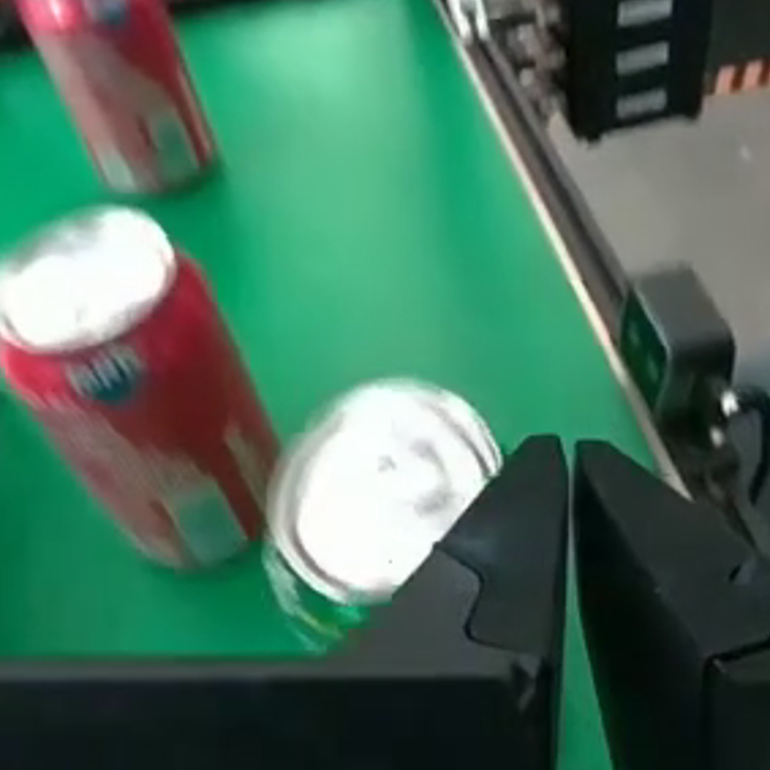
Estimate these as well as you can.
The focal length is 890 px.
(1) From this photo, how wide is the red Coca-Cola can seen at (118, 357)? Give it in millimetres. No need to be exact. Spell it out.
Solution: fifty-nine millimetres
(2) what depth is the red Coca-Cola can seen at (118, 357) at
Give it in millimetres. No need to be exact. Spell it out.
Solution: two hundred forty-five millimetres
(3) depth of the green can seen at (390, 463)
Give it in millimetres. No need to be exact. Spell it out.
Solution: one hundred ninety-seven millimetres
